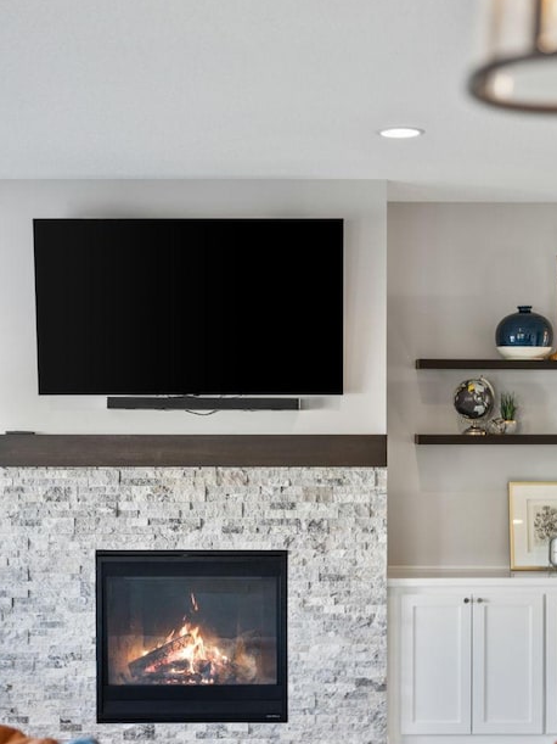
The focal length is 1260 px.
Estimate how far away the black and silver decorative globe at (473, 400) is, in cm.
611.7
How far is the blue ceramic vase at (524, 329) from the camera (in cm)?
602.3
